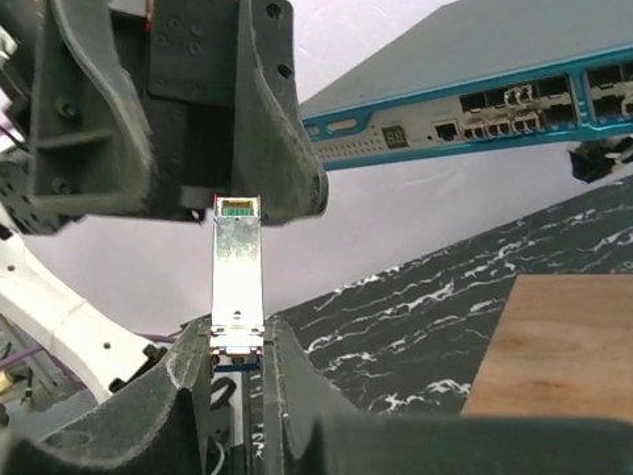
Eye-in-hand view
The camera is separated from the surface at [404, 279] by 75.5 centimetres.
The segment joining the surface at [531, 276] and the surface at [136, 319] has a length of 54.6 centimetres.
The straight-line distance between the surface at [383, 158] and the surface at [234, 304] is 25.6 centimetres.
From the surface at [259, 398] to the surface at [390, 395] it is 15.9 centimetres.
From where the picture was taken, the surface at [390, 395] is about 58.3 centimetres away.
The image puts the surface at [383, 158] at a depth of 38.3 centimetres.
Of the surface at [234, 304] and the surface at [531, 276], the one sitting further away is the surface at [531, 276].
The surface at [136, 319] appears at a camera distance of 83.5 centimetres.
